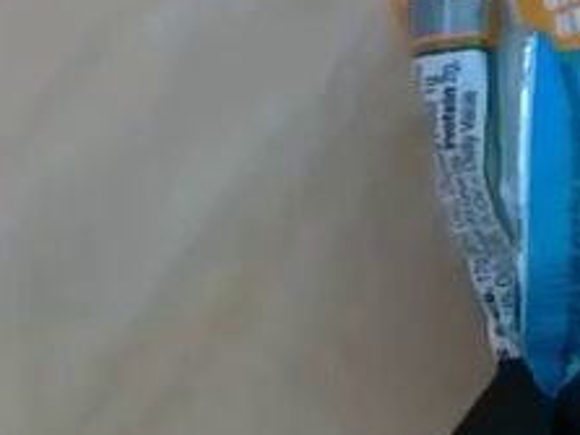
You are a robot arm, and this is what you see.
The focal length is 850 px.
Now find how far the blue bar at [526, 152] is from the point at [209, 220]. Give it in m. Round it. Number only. 0.05
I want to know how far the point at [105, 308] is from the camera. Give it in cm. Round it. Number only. 13
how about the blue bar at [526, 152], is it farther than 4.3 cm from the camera yes
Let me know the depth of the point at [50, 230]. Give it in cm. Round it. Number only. 13
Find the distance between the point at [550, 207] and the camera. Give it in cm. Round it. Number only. 9
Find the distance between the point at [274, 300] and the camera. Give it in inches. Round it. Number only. 5
